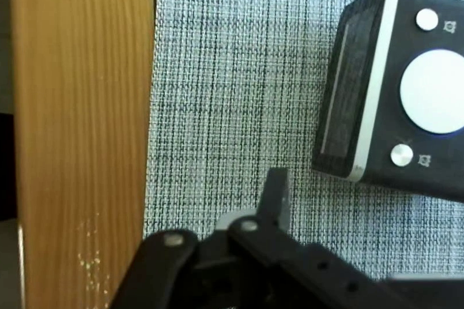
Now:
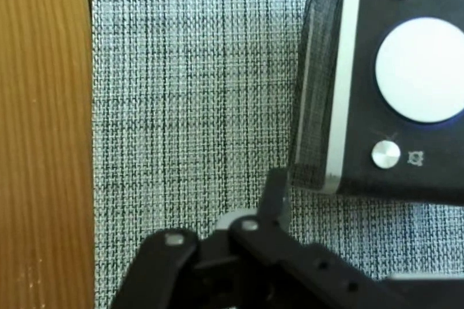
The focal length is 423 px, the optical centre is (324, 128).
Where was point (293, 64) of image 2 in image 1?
[323, 69]
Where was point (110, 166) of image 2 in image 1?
[163, 141]
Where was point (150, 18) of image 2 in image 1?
[205, 16]
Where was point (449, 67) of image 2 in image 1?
[458, 90]
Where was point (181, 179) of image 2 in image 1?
[221, 157]
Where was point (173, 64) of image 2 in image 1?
[222, 59]
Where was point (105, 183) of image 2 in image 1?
[157, 154]
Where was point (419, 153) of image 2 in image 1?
[428, 156]
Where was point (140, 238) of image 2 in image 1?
[183, 203]
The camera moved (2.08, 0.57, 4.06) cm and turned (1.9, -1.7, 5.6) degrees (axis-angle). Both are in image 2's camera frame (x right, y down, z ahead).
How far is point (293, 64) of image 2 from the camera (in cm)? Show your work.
Match in image 1: (323, 69)
Lens distortion: small
With the camera's turn undone = (323, 69) rotated by (-1.9, 1.7, -5.6) degrees = (330, 83)
Disparity in x = 330 − 293 = 37 px
Pixels from centre = 330 − 324 = 6 px
Depth = (focal length × move right − pixels from centre × move ahead) / disparity = (423 × 2.08 − 6 × 4.06) / 37 = (879.84 − 24.36) / 37 = 855.48 / 37 = 23.1 cm
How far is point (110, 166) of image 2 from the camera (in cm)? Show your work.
Match in image 1: (163, 141)
Lens distortion: small
With the camera's turn undone = (163, 141) rotated by (-1.9, 1.7, -5.6) degrees = (180, 170)
Disparity in x = 180 − 110 = 70 px
Pixels from centre = 180 − 324 = -144 px
Depth = (focal length × move right − pixels from centre × move ahead) / disparity = (423 × 2.08 − (-144) × 4.06) / 70 = (879.84 − (-584.64)) / 70 = 1464.48 / 70 = 20.9 cm
